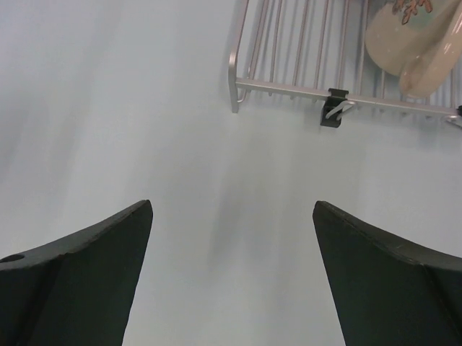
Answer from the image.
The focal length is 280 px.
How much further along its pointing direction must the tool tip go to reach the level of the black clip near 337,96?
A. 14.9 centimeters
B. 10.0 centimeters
A

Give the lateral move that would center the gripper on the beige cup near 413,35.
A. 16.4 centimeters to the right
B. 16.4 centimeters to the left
A

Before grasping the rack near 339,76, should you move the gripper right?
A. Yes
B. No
A

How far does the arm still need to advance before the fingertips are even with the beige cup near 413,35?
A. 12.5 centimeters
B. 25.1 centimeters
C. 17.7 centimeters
C

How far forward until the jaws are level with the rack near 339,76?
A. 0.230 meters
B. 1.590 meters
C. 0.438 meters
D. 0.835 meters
A

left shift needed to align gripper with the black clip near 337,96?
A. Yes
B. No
B

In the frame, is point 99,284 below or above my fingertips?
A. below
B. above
A

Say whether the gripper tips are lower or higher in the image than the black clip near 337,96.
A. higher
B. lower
B

